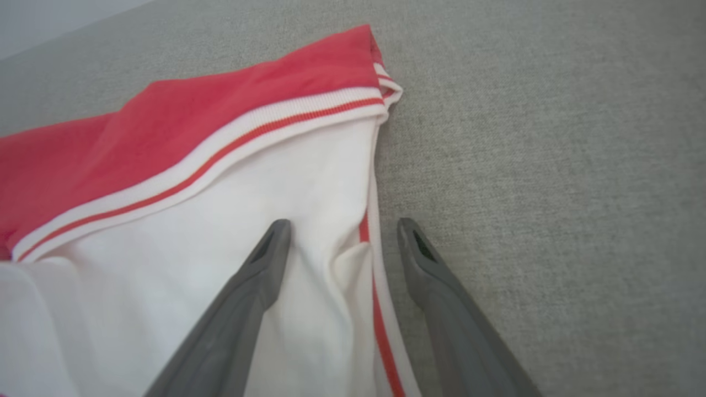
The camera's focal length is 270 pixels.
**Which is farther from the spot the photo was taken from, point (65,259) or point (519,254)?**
Point (65,259)

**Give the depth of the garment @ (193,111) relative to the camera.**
116mm

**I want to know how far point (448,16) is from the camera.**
139mm

